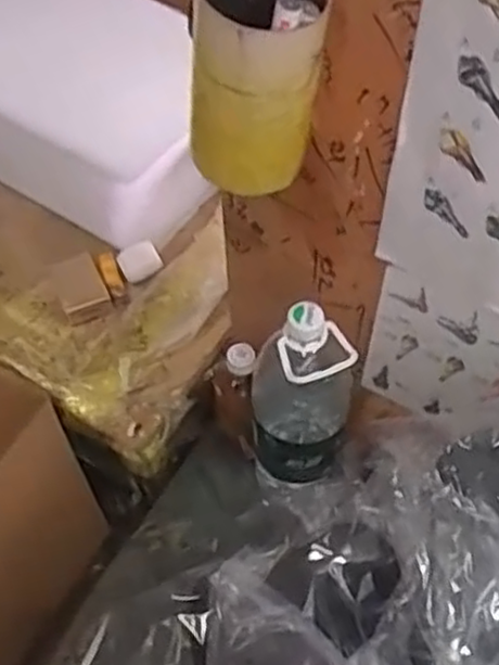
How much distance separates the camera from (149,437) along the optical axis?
90.5 centimetres

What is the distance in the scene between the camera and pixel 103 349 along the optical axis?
0.944 meters

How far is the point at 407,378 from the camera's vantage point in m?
0.766

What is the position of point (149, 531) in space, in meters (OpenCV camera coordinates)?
(-0.119, 0.235, 0.914)

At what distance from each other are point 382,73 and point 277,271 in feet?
0.893

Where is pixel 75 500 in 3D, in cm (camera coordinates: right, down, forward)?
(-18.9, 18.3, 84.6)

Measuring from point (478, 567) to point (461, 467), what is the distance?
75 mm

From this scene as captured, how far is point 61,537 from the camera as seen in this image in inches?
33.79

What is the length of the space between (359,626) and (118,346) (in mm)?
486

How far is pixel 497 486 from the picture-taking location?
1.824 ft

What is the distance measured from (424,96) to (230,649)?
0.411 meters

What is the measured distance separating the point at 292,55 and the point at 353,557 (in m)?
0.356

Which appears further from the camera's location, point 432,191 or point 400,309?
point 400,309

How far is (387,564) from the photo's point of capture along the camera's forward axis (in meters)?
0.592

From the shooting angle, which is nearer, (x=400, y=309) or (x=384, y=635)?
(x=384, y=635)

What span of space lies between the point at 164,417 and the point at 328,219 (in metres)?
0.363

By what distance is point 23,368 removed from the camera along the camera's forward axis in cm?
94.9

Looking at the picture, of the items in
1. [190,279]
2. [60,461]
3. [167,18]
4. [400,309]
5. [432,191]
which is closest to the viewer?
[432,191]

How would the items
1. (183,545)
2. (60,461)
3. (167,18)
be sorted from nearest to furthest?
(60,461), (183,545), (167,18)

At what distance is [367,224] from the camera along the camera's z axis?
24.94 inches

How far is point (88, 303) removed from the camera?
96.1 cm

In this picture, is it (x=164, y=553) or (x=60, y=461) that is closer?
(x=60, y=461)

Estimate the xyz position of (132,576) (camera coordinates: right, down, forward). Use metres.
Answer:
(-0.133, 0.277, 0.875)
